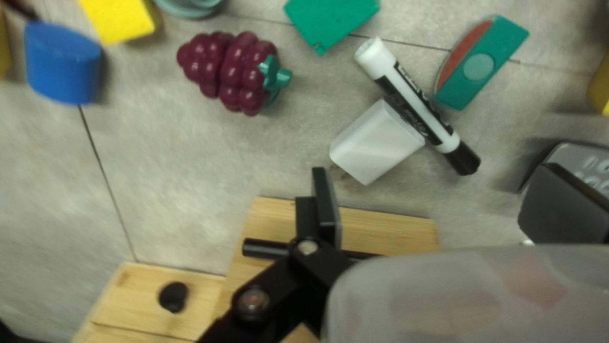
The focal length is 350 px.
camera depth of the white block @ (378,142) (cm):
23.5
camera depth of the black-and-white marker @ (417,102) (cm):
22.2
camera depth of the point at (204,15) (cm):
21.9
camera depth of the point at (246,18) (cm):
22.3
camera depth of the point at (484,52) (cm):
18.9
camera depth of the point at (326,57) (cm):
23.0
